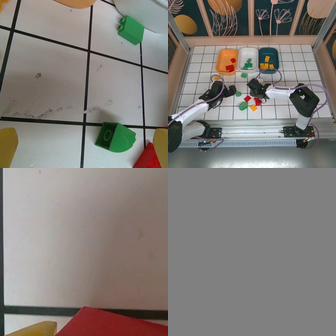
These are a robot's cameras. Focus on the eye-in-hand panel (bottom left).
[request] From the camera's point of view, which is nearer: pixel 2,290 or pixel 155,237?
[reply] Pixel 155,237.
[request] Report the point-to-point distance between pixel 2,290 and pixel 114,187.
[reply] 6.8 cm.
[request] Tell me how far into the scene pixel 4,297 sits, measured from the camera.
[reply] 13.5 cm.
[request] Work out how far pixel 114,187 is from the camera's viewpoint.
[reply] 11.7 cm.
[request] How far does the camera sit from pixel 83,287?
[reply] 12.3 cm.
